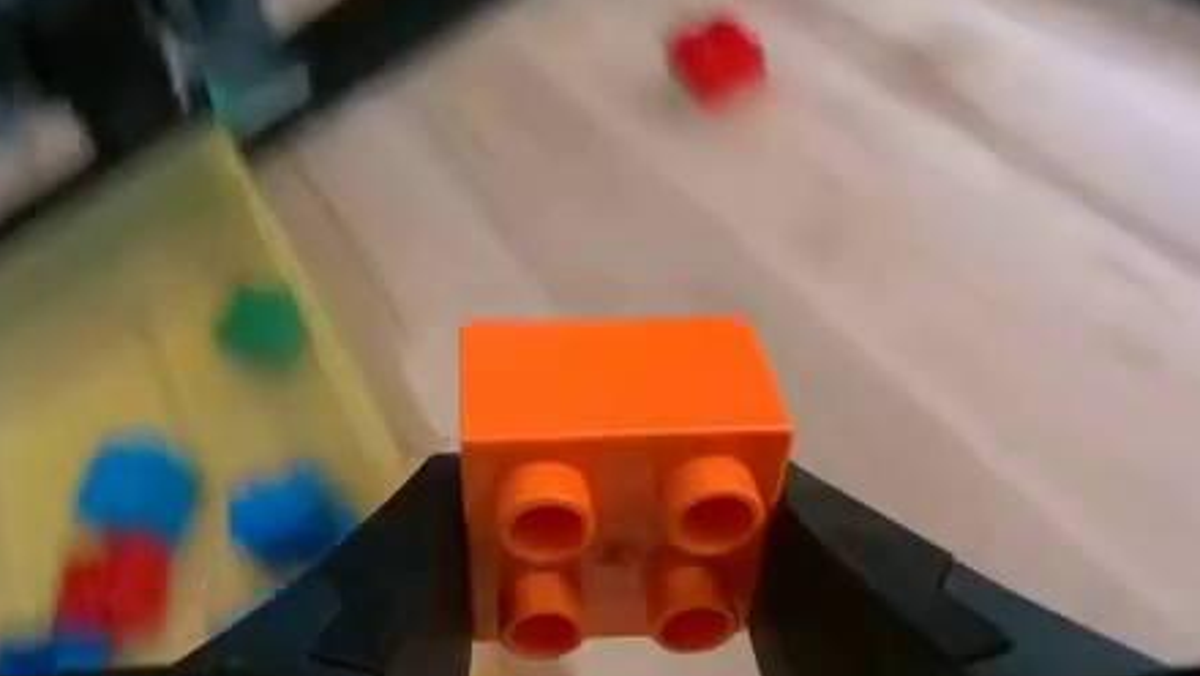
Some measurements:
Q: Scanning upward from the bottom edge of the image, which of the red block seen at (713, 50) or the stray orange block seen at (628, 432) do you hit last?
A: the red block
Q: If I want to set a napkin beside the small green block seen at (257, 328) on the side away from the stray orange block seen at (628, 432), which side of the small green block seen at (257, 328) is that in the image, right or left?
A: left
Q: If the stray orange block seen at (628, 432) were nudged slightly rightward in the image, would it get farther sideways from the small green block seen at (257, 328)?
A: yes
Q: To stretch a string straight from the camera to one object, which needs the shorter string, the stray orange block seen at (628, 432) or the red block seen at (713, 50)?
A: the stray orange block
Q: With only the camera's flash as light, would the small green block seen at (257, 328) receive more flash light than the stray orange block seen at (628, 432)?
A: no
